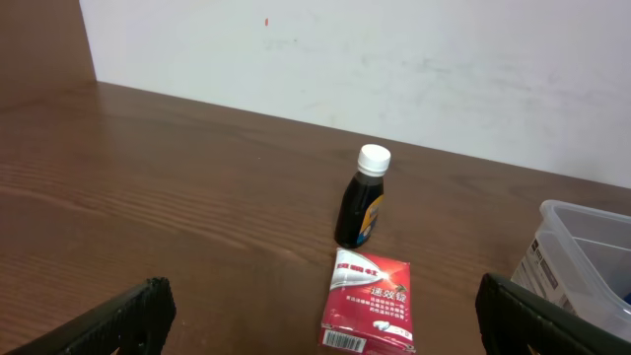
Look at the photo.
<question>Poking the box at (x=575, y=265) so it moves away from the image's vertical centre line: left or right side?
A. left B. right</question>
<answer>A.</answer>
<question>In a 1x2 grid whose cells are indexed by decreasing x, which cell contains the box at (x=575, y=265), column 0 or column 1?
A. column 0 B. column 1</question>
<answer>A.</answer>
